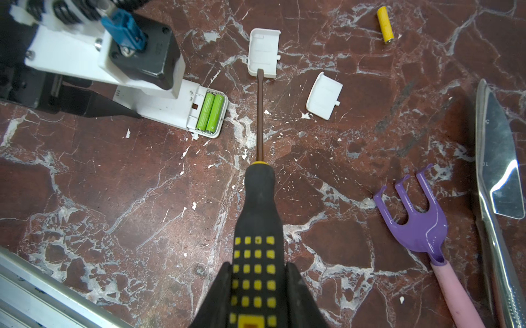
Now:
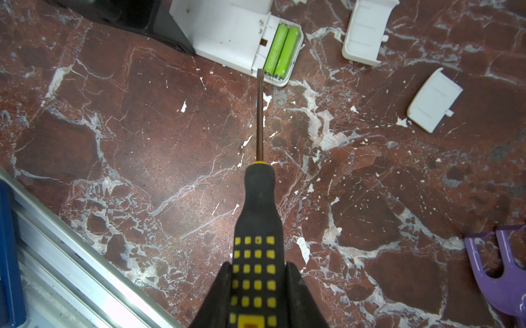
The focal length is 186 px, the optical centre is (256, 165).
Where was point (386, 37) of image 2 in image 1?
[279, 56]
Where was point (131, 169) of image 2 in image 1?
[85, 194]
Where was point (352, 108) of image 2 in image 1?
[266, 111]
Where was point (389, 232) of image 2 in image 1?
[315, 205]
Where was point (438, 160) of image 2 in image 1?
[339, 139]
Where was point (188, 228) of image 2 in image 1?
[143, 238]
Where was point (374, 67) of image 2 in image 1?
[275, 79]
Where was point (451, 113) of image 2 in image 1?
[339, 103]
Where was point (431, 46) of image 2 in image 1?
[314, 58]
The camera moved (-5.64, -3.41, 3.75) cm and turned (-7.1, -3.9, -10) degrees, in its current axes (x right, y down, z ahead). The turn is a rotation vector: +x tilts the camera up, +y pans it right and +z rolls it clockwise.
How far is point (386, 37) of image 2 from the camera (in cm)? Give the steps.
Match in image 1: (279, 56)
Lens distortion: small, but non-square pixels can throw off triangulation
Depth ≈ 18.0 cm
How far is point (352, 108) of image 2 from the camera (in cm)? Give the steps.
Match in image 1: (266, 111)
Lens distortion: small
With the camera's turn undone = (266, 111) rotated by (7.1, 3.9, 10) degrees = (291, 88)
Shift in x = 291 - 352 = -61 px
Pixels from centre = 291 - 256 = 35 px
Depth = (focal length · move right - pixels from centre · move ahead) / shift = (186 · (-5.64) - 35 · 3.75) / (-61) = (-1049.04 - 131.25) / (-61) = -1180.29 / (-61) = 19.3 cm
